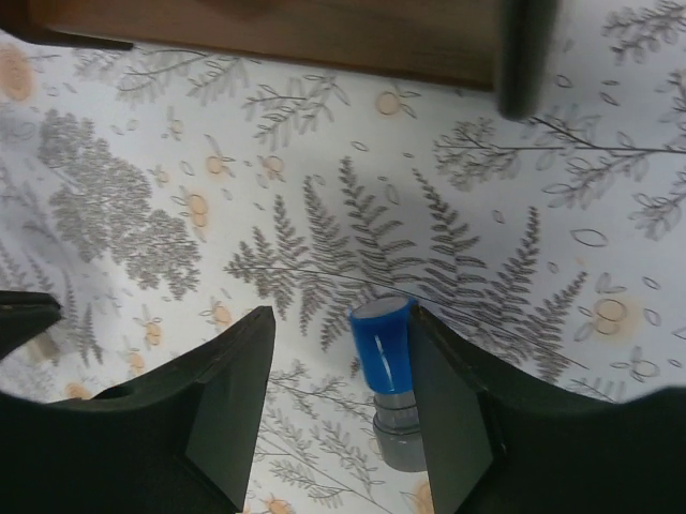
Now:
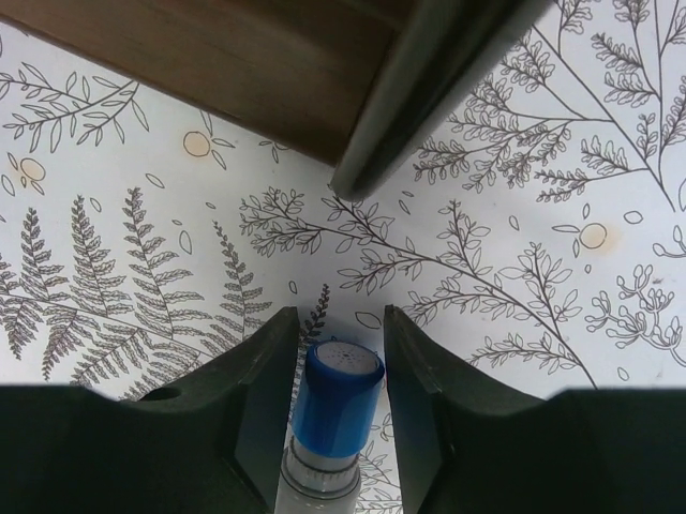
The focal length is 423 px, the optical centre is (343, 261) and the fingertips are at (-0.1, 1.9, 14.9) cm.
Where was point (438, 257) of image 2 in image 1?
[668, 145]
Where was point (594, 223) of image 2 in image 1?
out of view
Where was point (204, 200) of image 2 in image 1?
[401, 152]
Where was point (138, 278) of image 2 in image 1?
[360, 236]
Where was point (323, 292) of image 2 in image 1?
[530, 216]
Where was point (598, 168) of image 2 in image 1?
out of view
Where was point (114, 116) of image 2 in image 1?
[323, 102]
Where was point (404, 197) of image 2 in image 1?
[607, 88]
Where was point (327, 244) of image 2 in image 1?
[526, 164]
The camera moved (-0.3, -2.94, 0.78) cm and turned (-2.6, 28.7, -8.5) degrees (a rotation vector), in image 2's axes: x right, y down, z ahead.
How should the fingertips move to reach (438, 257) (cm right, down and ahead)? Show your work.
In image 1: (668, 145)
Lens distortion: small
Corrected for the turn = (668, 145) rotated by (2.6, -28.7, 8.5) degrees = (422, 176)
Disparity in y = 176 - 257 = -81 px
Pixels from centre = 176 - 261 = -85 px
Depth = (focal length × move down - pixels from centre × move ahead) / disparity = (423 × (-2.94) - (-85) × 0.78) / (-81) = (-1243.62 - (-66.3)) / (-81) = -1177.32 / (-81) = 14.5 cm
Right of the camera = (x - centre x) × depth / focal length = (438 - 343) × 14.5 / 423 = 3.3 cm
Down from the camera = (y - centre y) × depth / focal length = (257 - 261) × 14.5 / 423 = -0.1 cm
Offset = (right, down, depth) - fingertips = (3.3, -0.1, 14.5) - (-0.1, 1.9, 14.9) = (3.4, -2.0, -0.4) cm
Between the fingers? maybe
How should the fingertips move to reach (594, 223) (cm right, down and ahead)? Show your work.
In image 1: out of view, so can't triangulate
Depth by eye ≈ 14.0 cm
Right of the camera = (x - centre x) × depth / focal length = (594 - 343) × 14.0 / 423 = 8.3 cm
Down from the camera = (y - centre y) × depth / focal length = (223 - 261) × 14.0 / 423 = -1.3 cm
Offset = (right, down, depth) - fingertips = (8.3, -1.3, 14.0) - (-0.1, 1.9, 14.9) = (8.4, -3.2, -0.9) cm
Between the fingers? no
